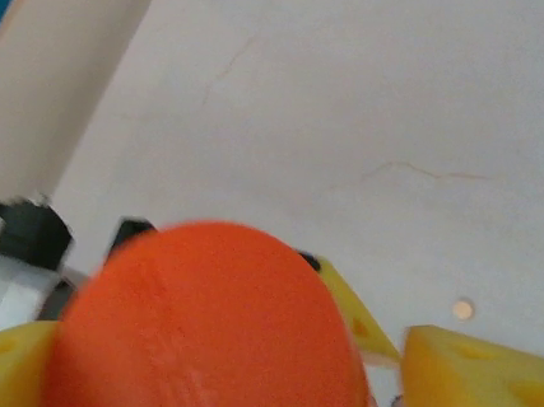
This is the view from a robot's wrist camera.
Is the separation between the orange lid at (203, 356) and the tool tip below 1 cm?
no
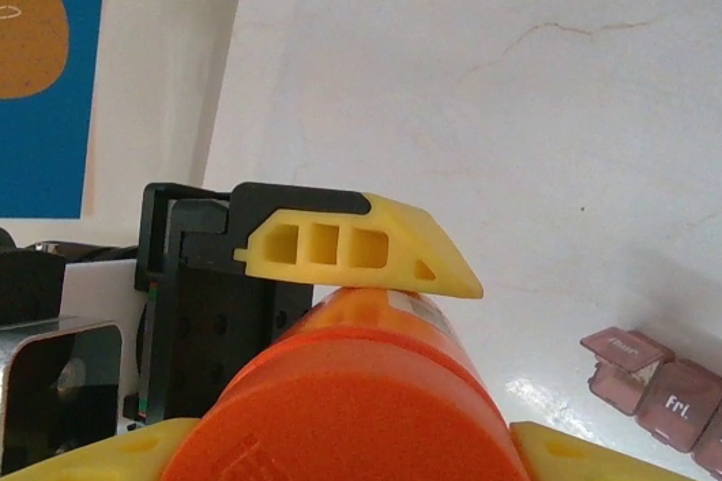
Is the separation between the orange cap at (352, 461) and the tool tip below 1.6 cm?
no
